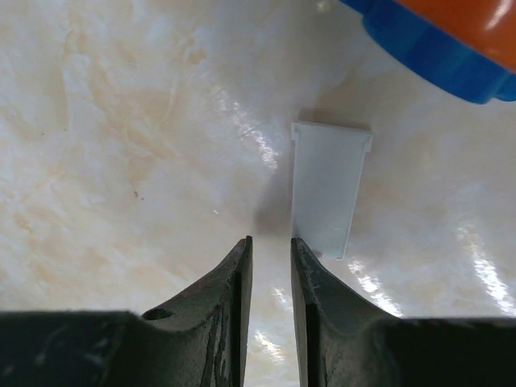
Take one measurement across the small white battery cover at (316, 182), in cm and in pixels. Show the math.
Actual size ≈ 2.4 cm
Edge pixels: (293, 177), (357, 193)
Size in the image = √((357 - 293)² + (193 - 177)²) = 66 px
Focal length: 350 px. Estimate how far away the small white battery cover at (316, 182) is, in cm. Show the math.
Distance = focal length · actual size / size in the image = 350 · 2.4 / 66 = 12.7 cm
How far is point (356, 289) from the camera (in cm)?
15.9
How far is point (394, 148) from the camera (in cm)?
11.5
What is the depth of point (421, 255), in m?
0.137
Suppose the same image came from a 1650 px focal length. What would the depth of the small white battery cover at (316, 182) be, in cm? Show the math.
Distance = focal length · actual size / size in the image = 1650 · 2.4 / 66 = 60.0 cm
